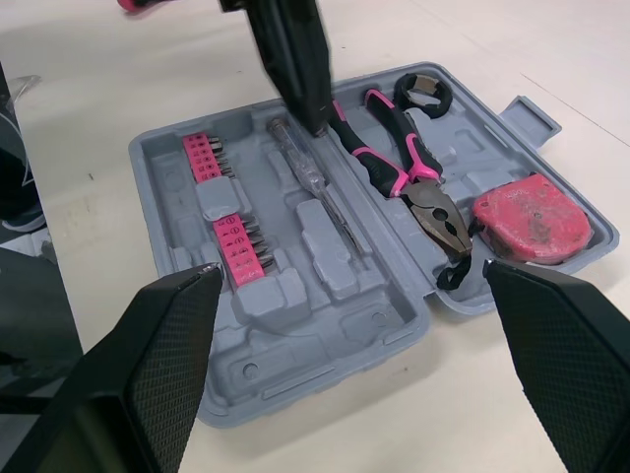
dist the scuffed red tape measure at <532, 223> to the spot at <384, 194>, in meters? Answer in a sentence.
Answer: The distance of the scuffed red tape measure at <532, 223> from the spot at <384, 194> is about 0.09 metres.
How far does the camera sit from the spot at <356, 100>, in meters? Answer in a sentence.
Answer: The z-distance from the camera to the spot at <356, 100> is 0.30 metres.
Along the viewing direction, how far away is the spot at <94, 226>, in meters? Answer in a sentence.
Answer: In this image, the depth of the spot at <94, 226> is roughly 0.24 metres.
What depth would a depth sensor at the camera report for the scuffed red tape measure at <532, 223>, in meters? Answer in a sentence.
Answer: The depth of the scuffed red tape measure at <532, 223> is 0.23 metres.
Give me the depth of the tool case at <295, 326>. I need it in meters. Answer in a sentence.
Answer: The tool case at <295, 326> appears at a camera distance of 0.20 metres.
